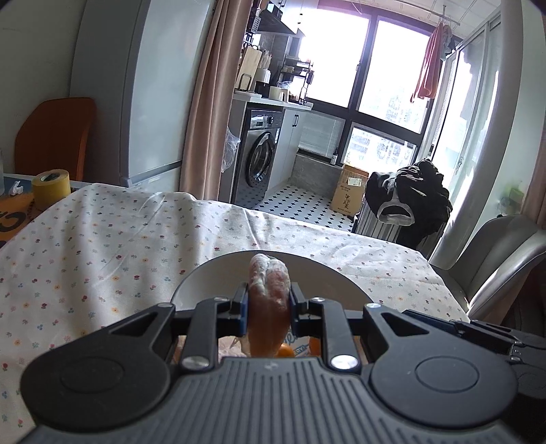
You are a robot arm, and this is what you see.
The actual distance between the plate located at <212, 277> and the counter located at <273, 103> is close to 1712 millimeters.
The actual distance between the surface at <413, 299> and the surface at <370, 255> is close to 116 millimeters.
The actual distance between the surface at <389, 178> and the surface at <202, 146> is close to 918 millimeters.
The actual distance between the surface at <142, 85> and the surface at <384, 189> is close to 1102 millimeters.
